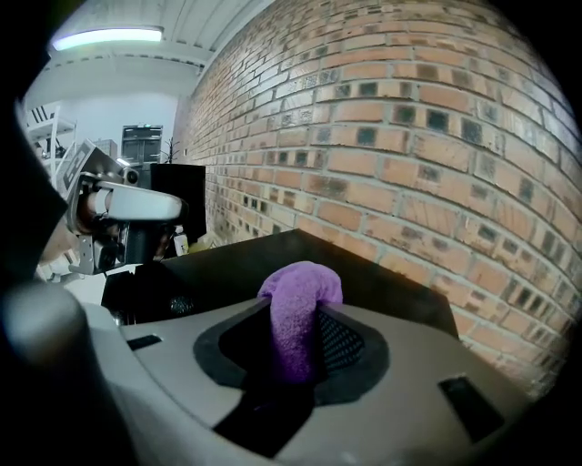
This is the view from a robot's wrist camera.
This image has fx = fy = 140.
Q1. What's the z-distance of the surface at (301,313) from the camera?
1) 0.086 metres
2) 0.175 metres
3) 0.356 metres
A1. 1) 0.086 metres

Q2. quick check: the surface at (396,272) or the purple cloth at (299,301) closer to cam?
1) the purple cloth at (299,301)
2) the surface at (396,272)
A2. 1) the purple cloth at (299,301)

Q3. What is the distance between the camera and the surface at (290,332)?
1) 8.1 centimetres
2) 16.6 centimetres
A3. 1) 8.1 centimetres

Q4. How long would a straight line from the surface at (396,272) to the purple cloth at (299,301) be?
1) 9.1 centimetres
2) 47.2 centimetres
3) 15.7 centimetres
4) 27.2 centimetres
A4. 4) 27.2 centimetres

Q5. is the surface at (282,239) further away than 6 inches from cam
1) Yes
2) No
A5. 1) Yes

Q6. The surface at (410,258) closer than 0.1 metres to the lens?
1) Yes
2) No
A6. 2) No

